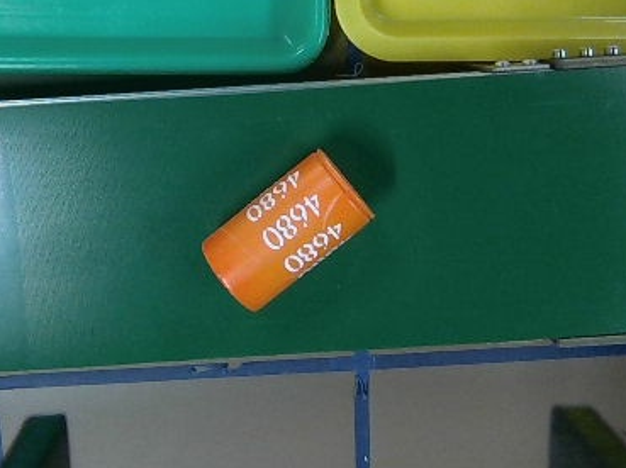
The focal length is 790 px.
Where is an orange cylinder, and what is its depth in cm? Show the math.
Location: (313, 211)
Opposite edges: (223, 281), (347, 182)
Apparent size = √((347 - 223)² + (281 - 182)²) = 159 px
Physical size ≈ 8.1 cm
Depth = focal length × physical size / apparent size = 790 × 8.1 / 159 = 40.2 cm
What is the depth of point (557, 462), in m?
0.141
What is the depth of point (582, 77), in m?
0.416
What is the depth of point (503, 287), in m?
0.433
